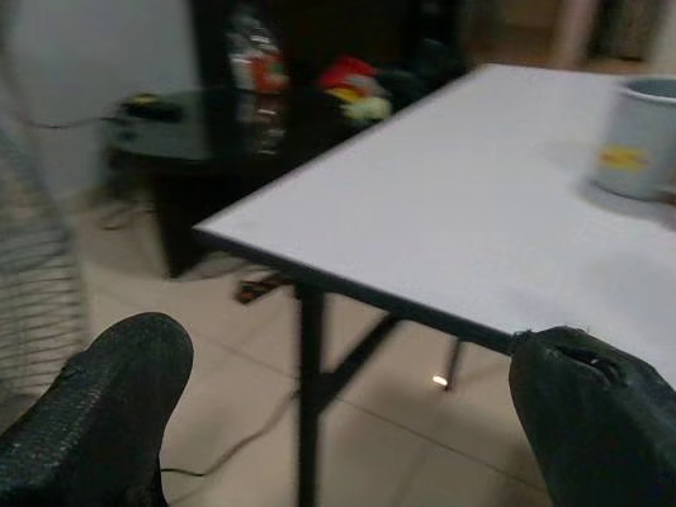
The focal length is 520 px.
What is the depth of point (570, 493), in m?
0.079
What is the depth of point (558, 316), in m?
0.302
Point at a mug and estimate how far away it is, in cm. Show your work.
Location: (655, 137)
Opposite edges: (632, 198), (670, 77)
Apparent size = √((670 − 632)² + (198 − 77)²) = 127 px
Physical size ≈ 9.2 cm
Depth = focal length × physical size ÷ apparent size = 520 × 9.2 ÷ 127 = 37.7 cm
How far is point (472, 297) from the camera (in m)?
0.320
